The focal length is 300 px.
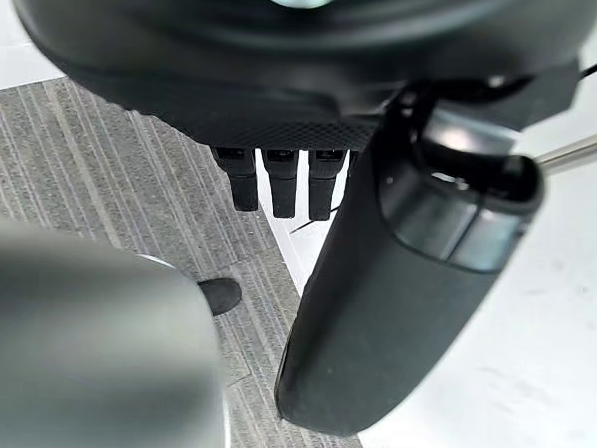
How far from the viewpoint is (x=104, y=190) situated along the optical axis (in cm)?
57.2

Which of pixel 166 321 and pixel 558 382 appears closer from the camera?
pixel 166 321

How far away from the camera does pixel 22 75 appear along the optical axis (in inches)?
20.27

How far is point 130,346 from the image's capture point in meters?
0.094

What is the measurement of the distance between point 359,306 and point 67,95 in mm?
735

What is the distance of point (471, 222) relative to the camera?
3.9cm

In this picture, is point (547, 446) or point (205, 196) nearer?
point (547, 446)

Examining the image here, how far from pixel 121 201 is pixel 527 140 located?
24.47 inches

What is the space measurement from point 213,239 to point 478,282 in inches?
23.69

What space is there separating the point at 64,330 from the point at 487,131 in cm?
11.1

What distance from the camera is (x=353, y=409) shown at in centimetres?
6.3

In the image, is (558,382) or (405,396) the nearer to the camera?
(405,396)

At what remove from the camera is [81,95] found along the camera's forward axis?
0.586 metres

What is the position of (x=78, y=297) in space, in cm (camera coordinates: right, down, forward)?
(-7.3, 2.5, 10.1)

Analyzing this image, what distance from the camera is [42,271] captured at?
0.098m

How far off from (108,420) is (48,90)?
0.715m

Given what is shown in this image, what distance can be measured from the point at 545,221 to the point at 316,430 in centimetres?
14.8

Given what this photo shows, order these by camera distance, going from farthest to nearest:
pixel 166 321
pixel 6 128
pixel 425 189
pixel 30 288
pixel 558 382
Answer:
pixel 6 128 → pixel 558 382 → pixel 166 321 → pixel 30 288 → pixel 425 189

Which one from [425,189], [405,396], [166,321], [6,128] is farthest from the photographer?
[6,128]

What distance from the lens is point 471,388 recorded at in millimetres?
244

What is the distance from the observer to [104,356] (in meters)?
0.084

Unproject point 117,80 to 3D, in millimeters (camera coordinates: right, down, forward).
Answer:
(-31, -24, 53)

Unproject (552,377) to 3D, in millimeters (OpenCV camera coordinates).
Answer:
(157, 95, 173)
